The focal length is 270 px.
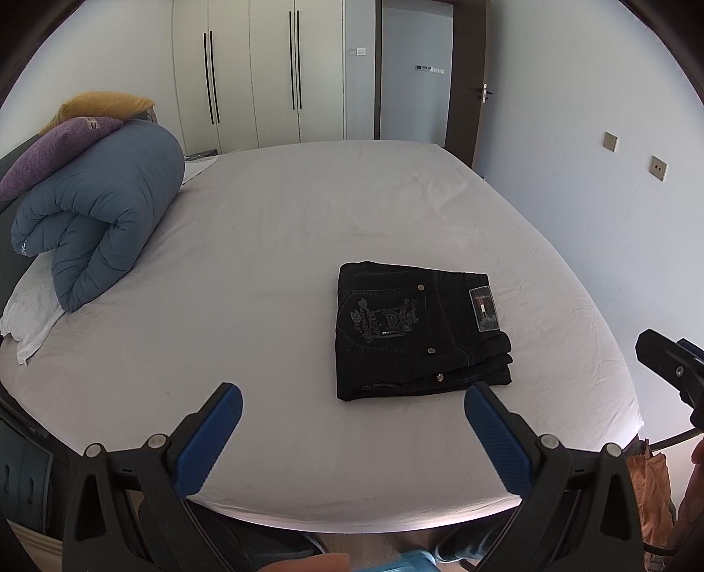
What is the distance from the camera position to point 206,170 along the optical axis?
3.871ft

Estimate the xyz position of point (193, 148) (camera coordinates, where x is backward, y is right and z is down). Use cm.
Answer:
(-230.5, -179.1, -175.8)

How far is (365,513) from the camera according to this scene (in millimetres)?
242

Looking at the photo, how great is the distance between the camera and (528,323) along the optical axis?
0.426 meters

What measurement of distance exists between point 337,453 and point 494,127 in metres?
2.825

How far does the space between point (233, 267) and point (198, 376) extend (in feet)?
0.890

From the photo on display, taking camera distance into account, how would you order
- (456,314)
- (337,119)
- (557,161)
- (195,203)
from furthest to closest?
(337,119)
(557,161)
(195,203)
(456,314)

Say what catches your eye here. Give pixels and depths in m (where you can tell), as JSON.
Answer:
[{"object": "purple pillow", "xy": [48, 159]}, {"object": "open door", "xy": [468, 81]}, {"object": "yellow pillow", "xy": [101, 105]}, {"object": "white bed sheet", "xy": [286, 229], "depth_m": 0.660}, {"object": "rolled blue duvet", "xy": [97, 219]}]

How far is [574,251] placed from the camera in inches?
52.71

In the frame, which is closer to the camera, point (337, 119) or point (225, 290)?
point (225, 290)

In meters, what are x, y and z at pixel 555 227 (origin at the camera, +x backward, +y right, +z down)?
(-1.498, 1.469, -0.551)

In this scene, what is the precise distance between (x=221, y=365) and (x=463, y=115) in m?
3.056

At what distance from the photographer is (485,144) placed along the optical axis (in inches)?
84.09

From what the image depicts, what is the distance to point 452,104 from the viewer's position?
2.350m

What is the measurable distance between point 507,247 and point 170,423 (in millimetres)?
790

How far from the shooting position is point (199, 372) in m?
0.370

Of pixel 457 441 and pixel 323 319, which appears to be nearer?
pixel 457 441

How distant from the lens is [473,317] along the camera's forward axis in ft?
1.425
